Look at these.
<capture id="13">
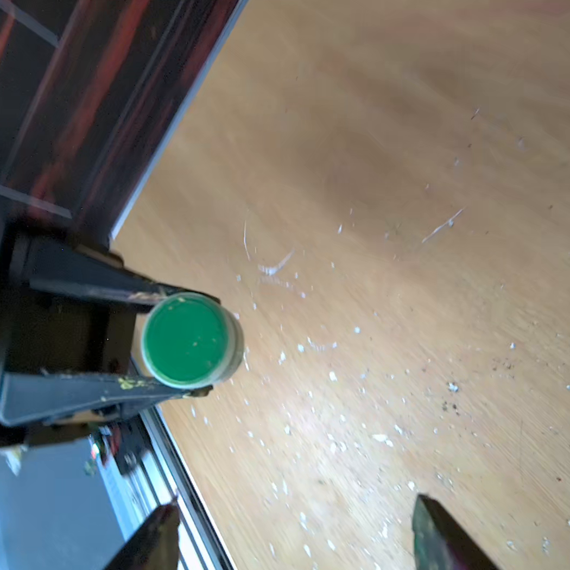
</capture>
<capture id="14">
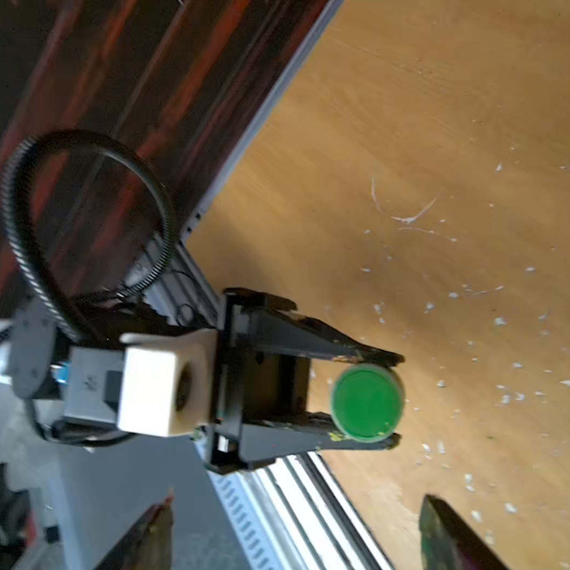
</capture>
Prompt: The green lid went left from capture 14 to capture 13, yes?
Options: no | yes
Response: yes

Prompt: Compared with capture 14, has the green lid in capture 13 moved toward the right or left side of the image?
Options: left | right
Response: left

